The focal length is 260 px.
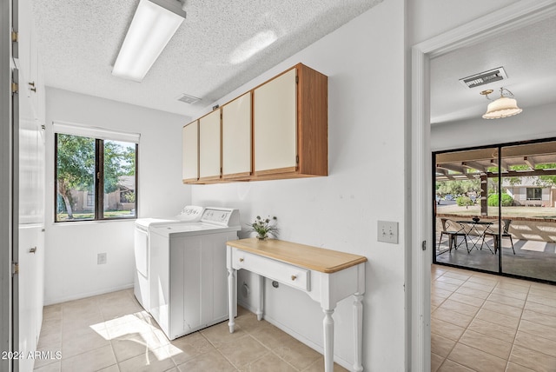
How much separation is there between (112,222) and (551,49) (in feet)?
16.0

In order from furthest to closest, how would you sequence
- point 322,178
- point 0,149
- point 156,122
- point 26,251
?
point 156,122, point 322,178, point 26,251, point 0,149

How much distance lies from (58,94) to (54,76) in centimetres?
41

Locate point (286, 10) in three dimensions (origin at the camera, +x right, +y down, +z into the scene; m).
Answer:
(0.06, -1.18, 1.75)

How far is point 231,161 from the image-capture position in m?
2.53

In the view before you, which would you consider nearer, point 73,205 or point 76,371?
point 76,371

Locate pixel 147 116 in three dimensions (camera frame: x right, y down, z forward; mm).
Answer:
(-1824, -976, 3633)

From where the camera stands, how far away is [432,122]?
4598mm

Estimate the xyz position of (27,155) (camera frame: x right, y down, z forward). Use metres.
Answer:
(-1.28, -0.16, 1.33)

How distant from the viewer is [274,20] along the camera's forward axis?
1851mm

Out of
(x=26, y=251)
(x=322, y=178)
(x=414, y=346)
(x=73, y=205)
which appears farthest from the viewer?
(x=73, y=205)

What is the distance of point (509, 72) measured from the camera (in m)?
2.66

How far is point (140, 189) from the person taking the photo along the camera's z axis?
355 cm

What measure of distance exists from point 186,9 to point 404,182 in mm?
1797

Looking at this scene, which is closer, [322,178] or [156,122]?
[322,178]

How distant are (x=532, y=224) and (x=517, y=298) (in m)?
1.38

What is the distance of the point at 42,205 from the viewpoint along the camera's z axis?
7.48ft

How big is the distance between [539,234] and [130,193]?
5879mm

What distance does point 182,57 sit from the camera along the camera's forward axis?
7.63 ft

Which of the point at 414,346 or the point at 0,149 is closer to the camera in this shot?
the point at 0,149

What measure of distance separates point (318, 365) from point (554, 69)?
3.56 metres

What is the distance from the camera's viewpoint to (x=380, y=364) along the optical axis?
169 cm

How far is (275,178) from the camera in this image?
7.51ft
